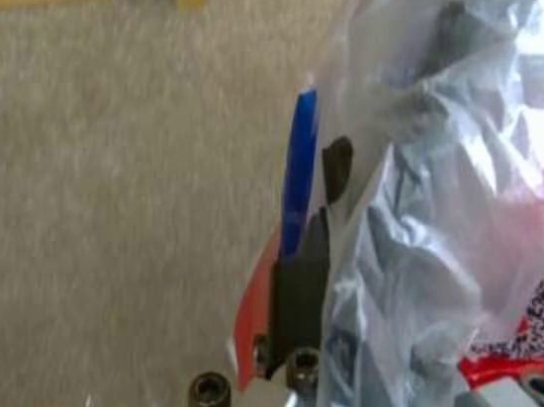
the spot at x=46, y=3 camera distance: 417 millimetres
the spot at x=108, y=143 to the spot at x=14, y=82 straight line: 77 millimetres
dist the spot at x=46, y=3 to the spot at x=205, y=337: 246 millimetres
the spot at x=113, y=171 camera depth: 394 millimetres
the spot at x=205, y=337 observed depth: 388 millimetres
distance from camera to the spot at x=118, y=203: 389 millimetres
